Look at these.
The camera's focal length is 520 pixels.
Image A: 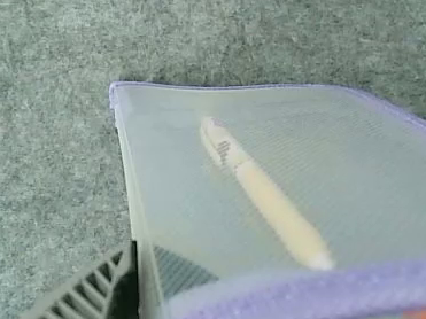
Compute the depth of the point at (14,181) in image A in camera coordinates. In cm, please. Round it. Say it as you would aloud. Twenty-seven centimetres
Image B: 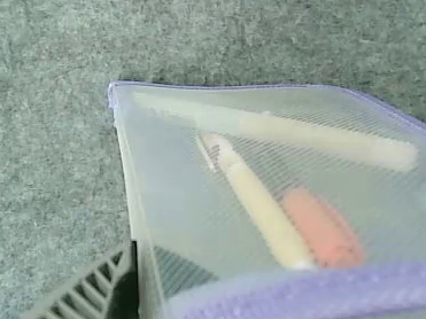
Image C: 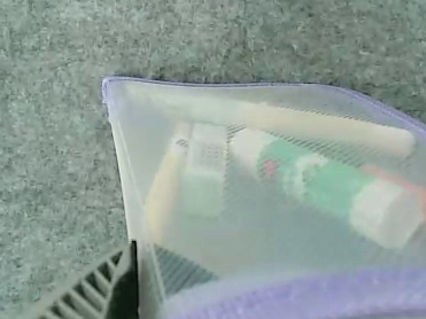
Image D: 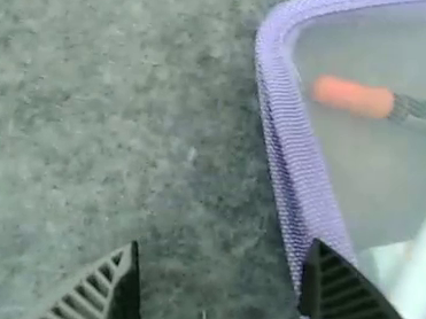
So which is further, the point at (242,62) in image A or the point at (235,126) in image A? The point at (242,62) in image A
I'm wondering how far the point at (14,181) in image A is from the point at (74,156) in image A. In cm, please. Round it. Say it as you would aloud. Three centimetres
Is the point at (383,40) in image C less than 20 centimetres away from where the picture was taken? No
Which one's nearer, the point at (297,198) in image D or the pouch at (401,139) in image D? The point at (297,198) in image D
